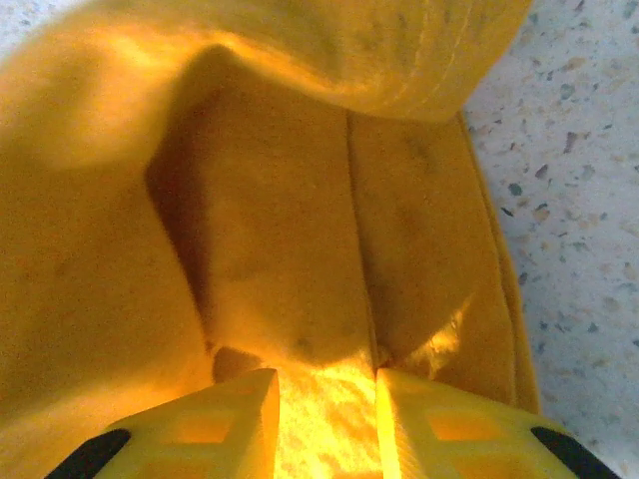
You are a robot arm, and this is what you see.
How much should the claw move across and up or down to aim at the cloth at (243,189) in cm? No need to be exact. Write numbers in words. left: two centimetres and up: four centimetres
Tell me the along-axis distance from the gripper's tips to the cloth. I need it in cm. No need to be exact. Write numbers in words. four centimetres
